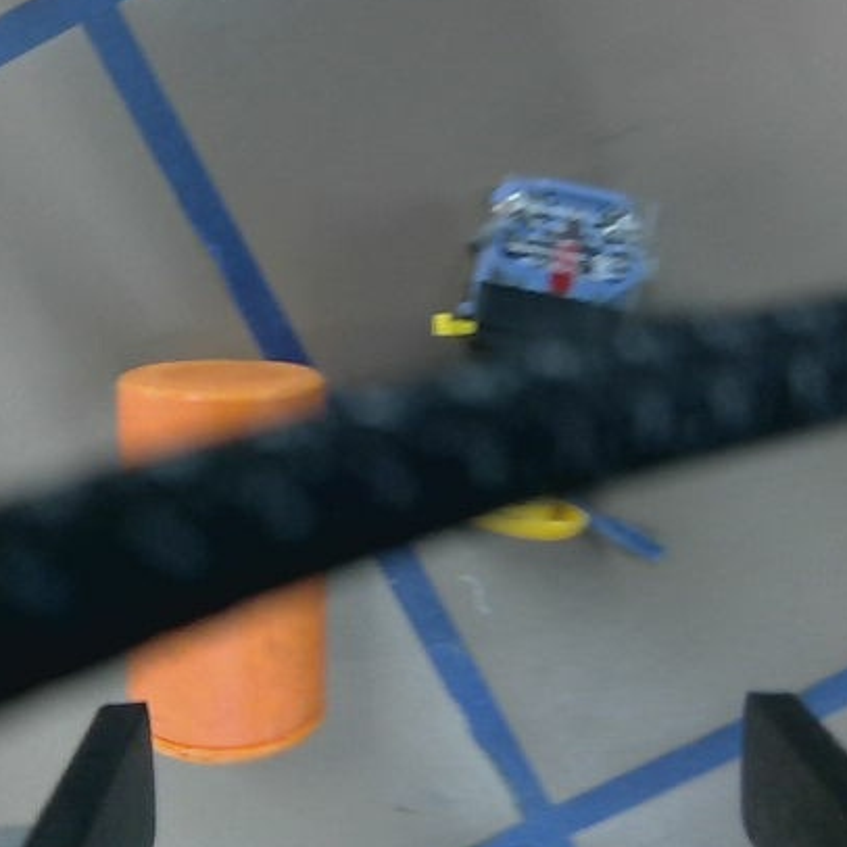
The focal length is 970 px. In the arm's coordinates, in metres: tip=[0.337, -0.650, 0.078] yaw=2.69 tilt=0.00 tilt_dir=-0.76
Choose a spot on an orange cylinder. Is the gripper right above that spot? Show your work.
Orange cylinder: at (230, 683)
Where the gripper would land: (417, 563)
Offset right in the image ≈ -0.041 m
Offset up in the image ≈ -0.011 m
Image right, in the arm's axes = (cos(yaw), sin(yaw)) = (cos(2.69), sin(2.69)) = (-0.900, 0.436)
Image up, in the arm's axes = (-sin(yaw), cos(yaw)) = (-0.436, -0.900)
Move = offset right × image right + offset up × image up = -0.041 × (-0.900, 0.436) + (-0.011) × (-0.436, -0.900) = (0.042, -0.008) m
New position = tip + move = (0.337, -0.650) + (0.042, -0.008) = (0.379, -0.658) m
Length of the move = √(0.042² + (-0.008)²) = 0.043 m
Lined up (within 0.02 m)? 0.043 ≥ 0.02, so no
